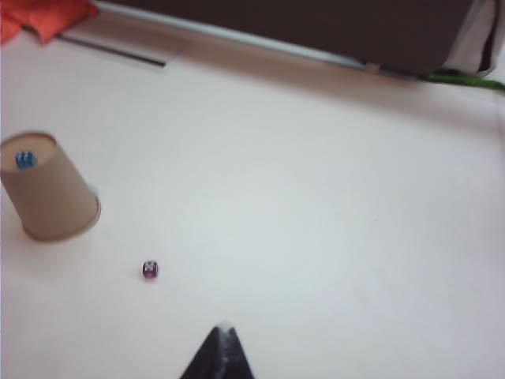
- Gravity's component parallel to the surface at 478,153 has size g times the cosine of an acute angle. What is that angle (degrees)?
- 90°.
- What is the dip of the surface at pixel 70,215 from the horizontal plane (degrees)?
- 84°.
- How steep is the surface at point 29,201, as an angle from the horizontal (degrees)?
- 83°.
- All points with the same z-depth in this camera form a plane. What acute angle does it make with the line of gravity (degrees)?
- 48°.
